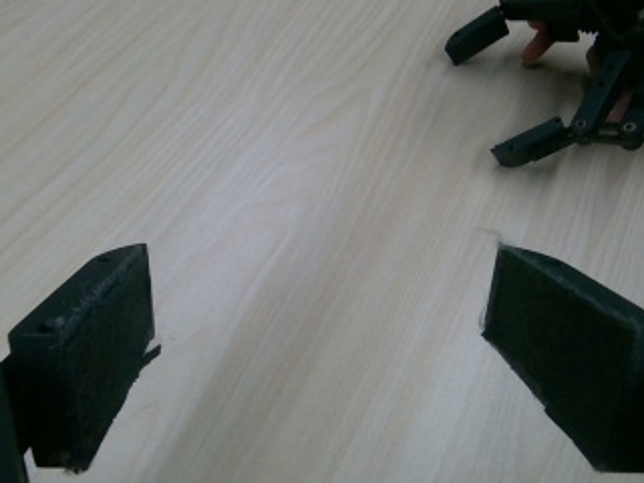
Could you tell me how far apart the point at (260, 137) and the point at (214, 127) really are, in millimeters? 31 millimeters
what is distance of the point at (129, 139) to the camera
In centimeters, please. 26.7 centimeters
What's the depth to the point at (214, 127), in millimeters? 279 millimeters
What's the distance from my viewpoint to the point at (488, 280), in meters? 0.257 meters
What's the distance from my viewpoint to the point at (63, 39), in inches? 11.7 inches
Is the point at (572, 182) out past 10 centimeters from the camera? Yep
